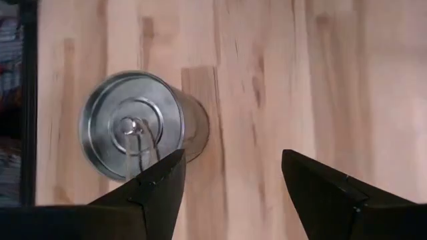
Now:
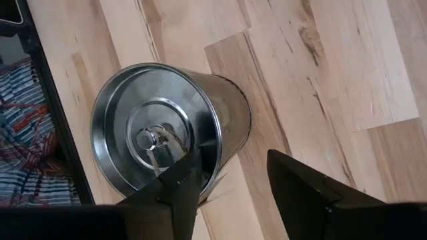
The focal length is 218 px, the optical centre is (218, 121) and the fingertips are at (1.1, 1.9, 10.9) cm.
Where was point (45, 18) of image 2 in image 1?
[51, 2]
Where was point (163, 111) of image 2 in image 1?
[145, 109]
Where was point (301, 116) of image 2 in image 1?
[239, 139]
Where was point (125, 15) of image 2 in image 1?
[125, 24]
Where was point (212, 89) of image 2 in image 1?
[186, 104]
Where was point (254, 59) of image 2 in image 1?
[216, 88]
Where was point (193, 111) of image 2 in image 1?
[168, 115]
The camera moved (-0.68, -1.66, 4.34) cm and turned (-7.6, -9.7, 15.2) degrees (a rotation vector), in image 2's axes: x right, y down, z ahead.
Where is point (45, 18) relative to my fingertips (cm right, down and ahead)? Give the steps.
In image 1: (51, 2)
Lens distortion: small
With the camera's turn undone = (51, 2) rotated by (7.6, 9.7, -15.2) degrees = (68, 21)
Shift in x = 68 - 45 = 23 px
Pixels from centre = 68 - 218 = -150 px
Depth = (focal length * move right - pixels from centre * move ahead) / shift = (218 * (-0.68) - (-150) * 4.34) / 23 = (-148.24 - (-651)) / 23 = 502.76 / 23 = 21.9 cm
Right of the camera ≈ -17.7 cm
Down from the camera ≈ -10.6 cm
Offset = (right, down, depth) - fingertips = (-17.7, -10.6, 21.9) - (1.1, 1.9, 10.9) = (-18.8, -12.5, 11.0) cm
Between the fingers? no
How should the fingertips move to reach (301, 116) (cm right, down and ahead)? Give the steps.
In image 1: (239, 139)
Lens distortion: small
With the camera's turn undone = (239, 139) rotated by (7.6, 9.7, -15.2) degrees = (277, 99)
Shift in x = 277 - 301 = -24 px
Pixels from centre = 277 - 218 = 59 px
Depth = (focal length * move right - pixels from centre * move ahead) / shift = (218 * (-0.68) - 59 * 4.34) / (-24) = (-148.24 - 256.06) / (-24) = -404.3 / (-24) = 16.8 cm
Right of the camera = (x - centre x) * depth / focal length = (301 - 218) * 16.8 / 218 = 6.4 cm
Down from the camera = (y - centre y) * depth / focal length = (116 - 121) * 16.8 / 218 = -0.4 cm
Offset = (right, down, depth) - fingertips = (6.4, -0.4, 16.8) - (1.1, 1.9, 10.9) = (5.3, -2.3, 5.9) cm
Between the fingers? no
